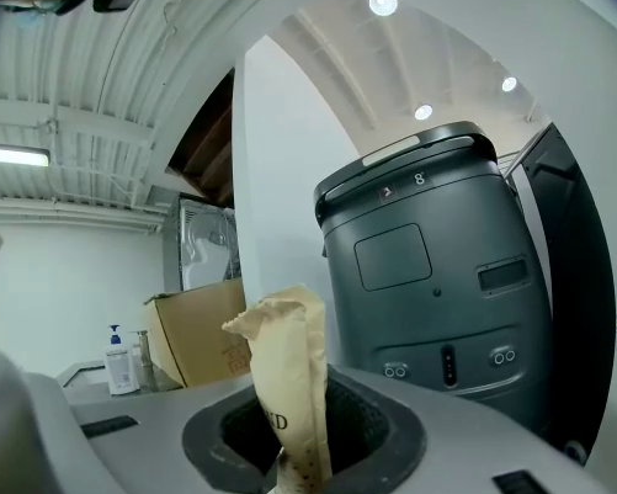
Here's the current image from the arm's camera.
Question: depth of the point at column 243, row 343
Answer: 53 centimetres

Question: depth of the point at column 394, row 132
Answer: 460 centimetres

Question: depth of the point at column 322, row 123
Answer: 171 centimetres

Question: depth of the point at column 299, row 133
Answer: 114 centimetres

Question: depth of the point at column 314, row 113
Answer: 163 centimetres

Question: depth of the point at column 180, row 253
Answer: 115 centimetres

